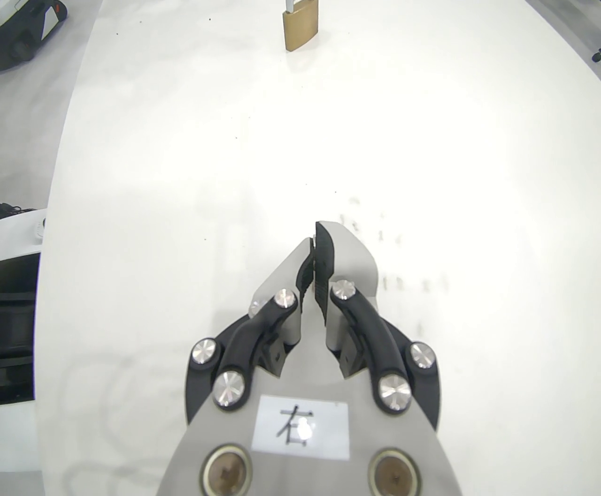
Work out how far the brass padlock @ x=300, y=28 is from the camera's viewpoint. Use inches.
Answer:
8.2 in
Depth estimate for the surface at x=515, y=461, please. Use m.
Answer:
0.108 m
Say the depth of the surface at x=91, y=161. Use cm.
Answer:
18.3 cm
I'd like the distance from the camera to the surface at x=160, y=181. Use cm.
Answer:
17.4 cm
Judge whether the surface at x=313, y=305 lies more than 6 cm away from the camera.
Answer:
yes
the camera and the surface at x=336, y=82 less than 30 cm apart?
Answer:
yes
